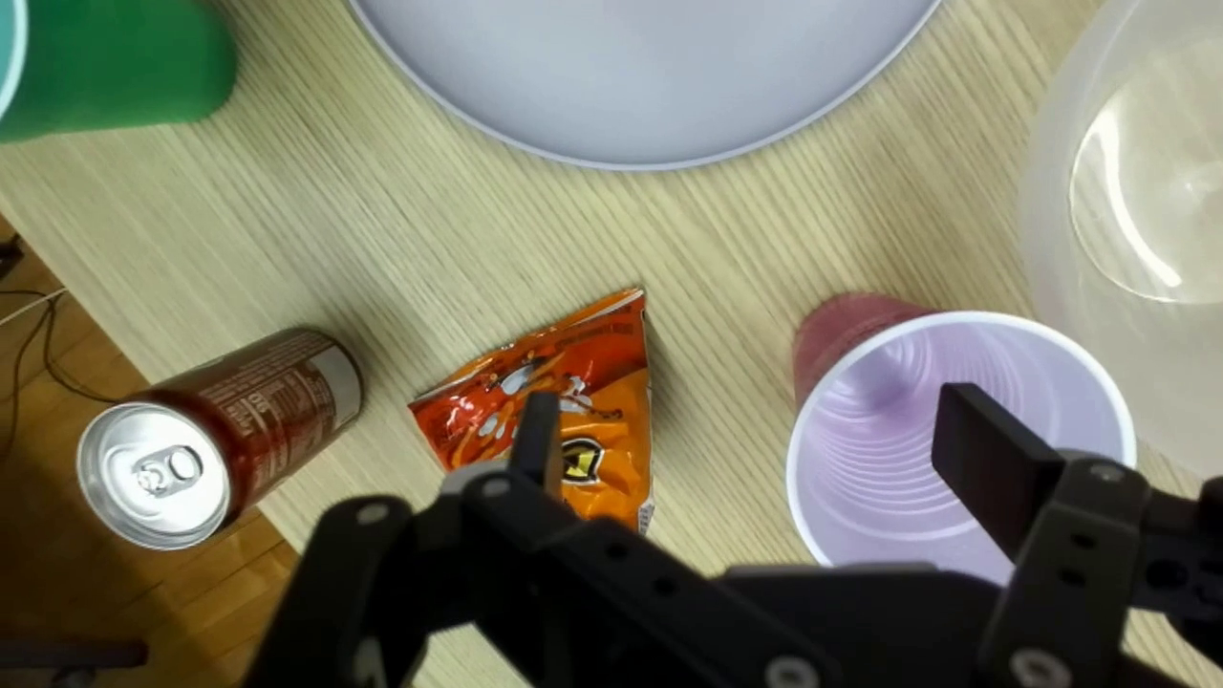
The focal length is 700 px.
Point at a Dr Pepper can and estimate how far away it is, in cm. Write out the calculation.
Location: (188, 450)
Edge pixels: (187, 372), (259, 497)
Apparent size = sqrt((259 - 187)^2 + (497 - 372)^2) = 144 px
Physical size: about 5.2 cm
Distance from the camera = focal length * physical size / apparent size = 700 * 5.2 / 144 = 25.3 cm
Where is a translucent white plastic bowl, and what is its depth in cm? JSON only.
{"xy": [1123, 182], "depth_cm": 28.1}
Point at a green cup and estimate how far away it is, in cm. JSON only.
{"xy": [112, 63], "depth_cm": 22.9}
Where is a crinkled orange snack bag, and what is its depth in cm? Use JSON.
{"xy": [579, 359], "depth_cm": 28.7}
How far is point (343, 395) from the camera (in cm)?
30.9
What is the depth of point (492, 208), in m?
0.308
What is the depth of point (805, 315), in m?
0.306
